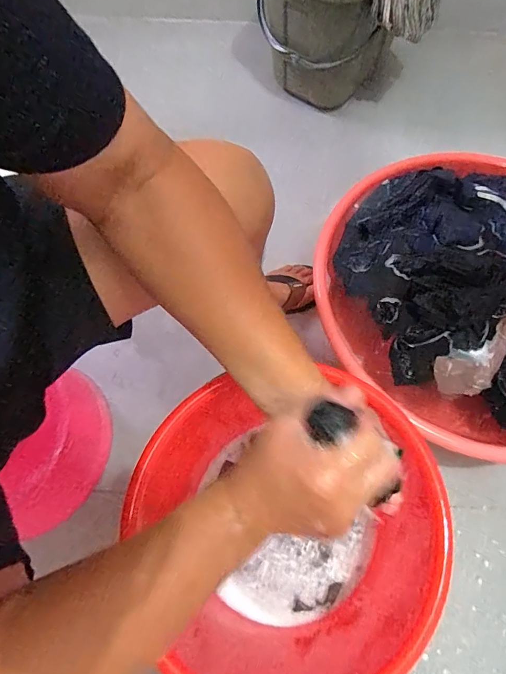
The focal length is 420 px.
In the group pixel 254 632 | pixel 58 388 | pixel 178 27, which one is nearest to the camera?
pixel 254 632

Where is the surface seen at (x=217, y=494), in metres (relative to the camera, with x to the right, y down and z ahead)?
(-0.025, 0.116, 0.315)

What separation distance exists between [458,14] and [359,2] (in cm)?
61.9

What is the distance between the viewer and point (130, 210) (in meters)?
0.32

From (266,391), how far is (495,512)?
23.96 inches

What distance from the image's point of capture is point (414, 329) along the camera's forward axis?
0.65 meters

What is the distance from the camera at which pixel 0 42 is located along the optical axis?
0.859 ft

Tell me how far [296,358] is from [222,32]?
1175 millimetres

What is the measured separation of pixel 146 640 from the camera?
258 millimetres

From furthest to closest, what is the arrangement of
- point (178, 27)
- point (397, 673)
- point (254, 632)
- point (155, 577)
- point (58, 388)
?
point (178, 27) → point (58, 388) → point (254, 632) → point (397, 673) → point (155, 577)

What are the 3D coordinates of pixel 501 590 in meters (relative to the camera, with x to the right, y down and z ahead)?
(0.418, 0.426, 0.672)

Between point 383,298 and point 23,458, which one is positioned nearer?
point 23,458

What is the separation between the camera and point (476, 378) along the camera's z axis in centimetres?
61.1

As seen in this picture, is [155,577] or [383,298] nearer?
[155,577]

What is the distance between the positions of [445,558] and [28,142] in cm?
52.9

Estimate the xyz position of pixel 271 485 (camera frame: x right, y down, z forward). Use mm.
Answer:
(15, 106, 301)

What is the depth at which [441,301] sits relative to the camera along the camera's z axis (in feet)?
2.11

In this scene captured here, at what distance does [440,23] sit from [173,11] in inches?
32.58

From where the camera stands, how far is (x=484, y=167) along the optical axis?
764 millimetres

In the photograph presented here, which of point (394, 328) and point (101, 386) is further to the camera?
point (101, 386)

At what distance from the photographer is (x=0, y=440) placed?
44.7cm

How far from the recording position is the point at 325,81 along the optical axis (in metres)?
0.98

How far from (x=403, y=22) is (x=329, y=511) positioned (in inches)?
38.96
